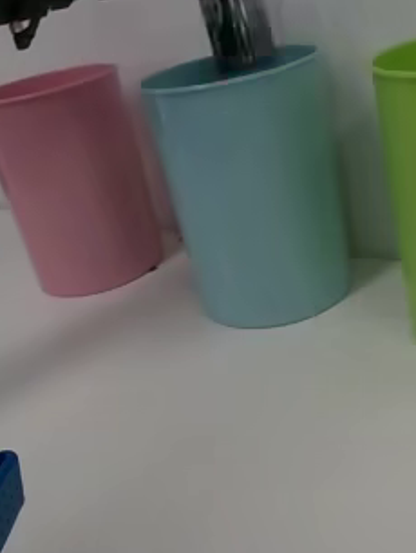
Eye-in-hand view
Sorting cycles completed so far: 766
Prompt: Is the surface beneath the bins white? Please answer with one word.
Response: Yes

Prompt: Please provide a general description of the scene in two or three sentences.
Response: Three open-topped bins, coloured pink, light blue and lime green, stand in a row on a white surface against a pale wall. A dark, shiny object is visible at the mouth of the middle bin, and another dark object appears in the upper left corner. Part of a blue object is also visible at the lower left edge.

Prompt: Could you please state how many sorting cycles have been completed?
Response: A total of 766 sorting cycles have been completed.

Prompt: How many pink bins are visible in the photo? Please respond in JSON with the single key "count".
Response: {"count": 1}

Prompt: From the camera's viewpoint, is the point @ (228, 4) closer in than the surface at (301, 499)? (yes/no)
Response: No

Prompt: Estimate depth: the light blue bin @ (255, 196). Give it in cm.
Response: 53.9

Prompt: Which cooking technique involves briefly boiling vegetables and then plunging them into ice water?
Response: Blanching

